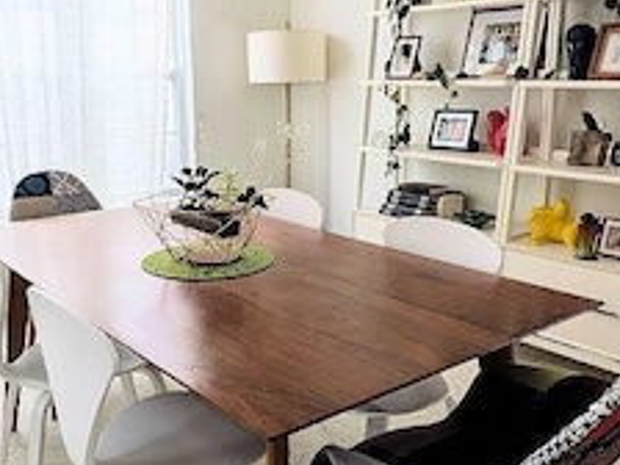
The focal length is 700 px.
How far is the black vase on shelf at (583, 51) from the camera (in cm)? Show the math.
Edges: (583, 22), (574, 80)
Real size ≈ 22.9 cm
Size in pixels = sqrt((583 - 574)^2 + (80 - 22)^2) = 59 px
Depth = focal length * real size / size in pixels = 700 * 22.9 / 59 = 271.7 cm
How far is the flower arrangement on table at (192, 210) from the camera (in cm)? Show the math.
Edges: (134, 205), (264, 205)
Real size ≈ 36.7 cm
Size in pixels = 264 - 134 = 130 px
Depth = focal length * real size / size in pixels = 700 * 36.7 / 130 = 197.6 cm
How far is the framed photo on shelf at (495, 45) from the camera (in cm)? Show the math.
Edges: (491, 7), (491, 76)
Real size ≈ 30.5 cm
Size in pixels = 76 - 7 = 69 px
Depth = focal length * real size / size in pixels = 700 * 30.5 / 69 = 309.4 cm
